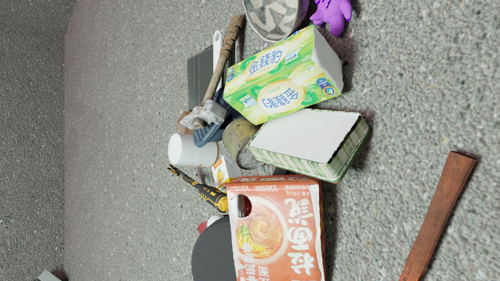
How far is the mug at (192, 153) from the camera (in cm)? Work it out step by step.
Opposite edges: (167, 148), (218, 152)
Real size ≈ 13.1 cm
Apparent size = √((218 - 167)² + (152 - 148)²) = 51 px
Focal length ≈ 360 px
Distance = focal length × real size / apparent size = 360 × 13.1 / 51 = 92.5 cm
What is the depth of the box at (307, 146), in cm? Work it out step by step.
Opposite edges: (261, 125), (357, 153)
Real size ≈ 17.3 cm
Apparent size = √((357 - 261)² + (153 - 125)²) = 100 px
Distance = focal length × real size / apparent size = 360 × 17.3 / 100 = 62.3 cm
